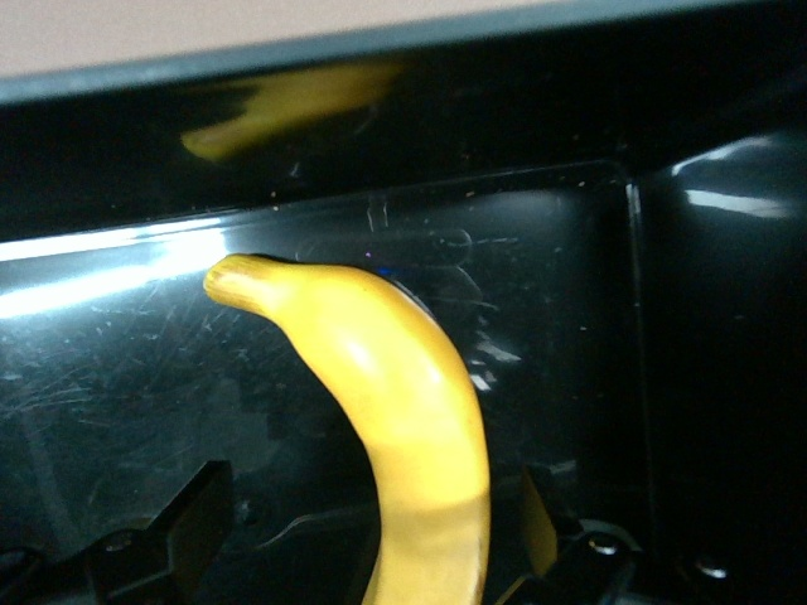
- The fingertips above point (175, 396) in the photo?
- No.
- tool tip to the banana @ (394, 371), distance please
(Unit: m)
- ~0.055 m.
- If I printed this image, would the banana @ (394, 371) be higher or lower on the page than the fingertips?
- Higher.
